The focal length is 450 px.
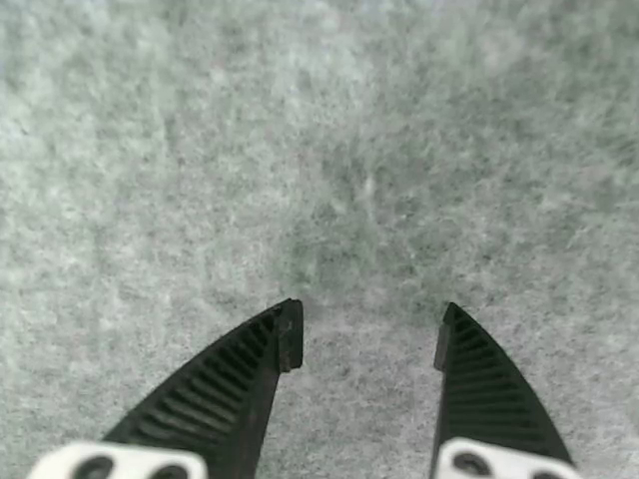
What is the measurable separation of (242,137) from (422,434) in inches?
4.32

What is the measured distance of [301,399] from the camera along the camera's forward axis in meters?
0.142

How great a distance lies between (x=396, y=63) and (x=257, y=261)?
0.060 meters

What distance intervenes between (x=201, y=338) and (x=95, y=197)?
0.160ft

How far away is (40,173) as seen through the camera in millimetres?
111

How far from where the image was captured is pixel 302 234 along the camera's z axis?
0.383 feet

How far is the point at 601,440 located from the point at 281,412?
4.11 inches

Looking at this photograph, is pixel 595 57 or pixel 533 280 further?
pixel 533 280

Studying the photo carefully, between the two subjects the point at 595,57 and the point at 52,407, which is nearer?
the point at 595,57

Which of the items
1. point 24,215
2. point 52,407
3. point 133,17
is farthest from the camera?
point 52,407

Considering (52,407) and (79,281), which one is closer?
(79,281)

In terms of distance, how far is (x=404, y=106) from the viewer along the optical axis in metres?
0.102

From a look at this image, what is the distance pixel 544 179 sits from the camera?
0.109m

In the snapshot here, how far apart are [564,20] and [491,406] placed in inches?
3.16

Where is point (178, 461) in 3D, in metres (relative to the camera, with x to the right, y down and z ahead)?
(-0.024, 0.034, 0.070)

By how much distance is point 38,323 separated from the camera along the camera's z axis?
0.431 ft

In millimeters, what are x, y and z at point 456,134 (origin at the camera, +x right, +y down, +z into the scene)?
(29, -25, 105)

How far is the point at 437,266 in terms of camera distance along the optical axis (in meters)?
0.120

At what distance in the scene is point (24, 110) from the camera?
10.4 centimetres

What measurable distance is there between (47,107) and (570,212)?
12.7 centimetres

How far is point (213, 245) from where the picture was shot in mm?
119

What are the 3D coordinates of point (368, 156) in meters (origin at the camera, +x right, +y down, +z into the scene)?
(0.009, -0.020, 0.107)

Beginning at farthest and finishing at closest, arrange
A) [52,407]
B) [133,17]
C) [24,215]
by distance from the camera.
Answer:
[52,407] → [24,215] → [133,17]
